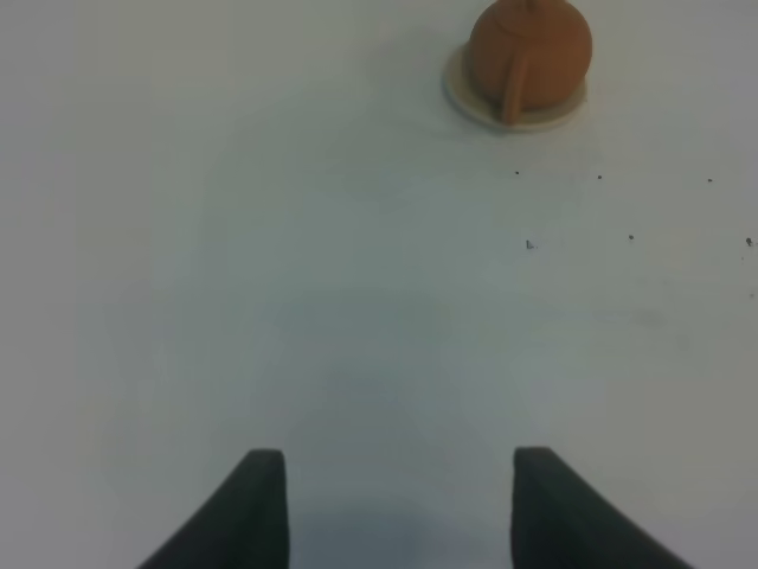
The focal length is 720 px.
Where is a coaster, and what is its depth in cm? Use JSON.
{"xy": [462, 95], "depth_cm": 51.0}
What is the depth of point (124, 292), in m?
0.416
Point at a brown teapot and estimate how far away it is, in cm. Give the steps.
Location: (530, 46)
Endpoints: (470, 78), (587, 25)
Size in pixels = sqrt((587 - 470)**2 + (78 - 25)**2) = 128 px
Actual size ~ 8.2 cm
Distance = focal length * actual size / size in pixels = 720 * 8.2 / 128 = 46.1 cm
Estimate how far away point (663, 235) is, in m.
0.450
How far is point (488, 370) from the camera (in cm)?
39.6
